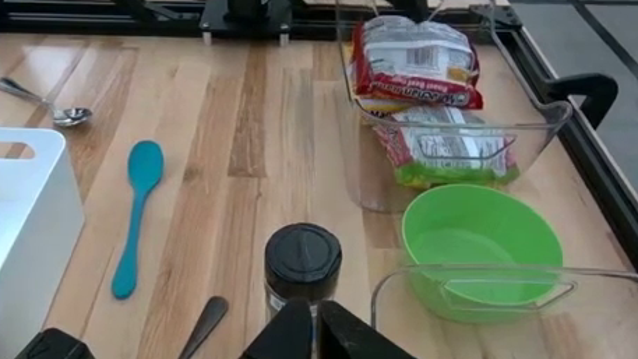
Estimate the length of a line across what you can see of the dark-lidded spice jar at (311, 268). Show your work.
Physical size ≈ 4.3 cm
Edges: (264, 272), (339, 267)
Size in pixels = √((339 − 264)² + (272 − 267)²) = 75 px
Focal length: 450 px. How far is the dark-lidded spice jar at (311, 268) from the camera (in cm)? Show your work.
Distance = focal length × physical size ÷ size in pixels = 450 × 4.3 ÷ 75 = 25.8 cm
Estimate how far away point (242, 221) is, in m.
0.418
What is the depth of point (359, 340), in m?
0.080
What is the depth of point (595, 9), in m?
2.727
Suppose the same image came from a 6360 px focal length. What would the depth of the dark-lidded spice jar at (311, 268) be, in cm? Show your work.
Distance = focal length × physical size ÷ size in pixels = 6360 × 4.3 ÷ 75 = 364.6 cm
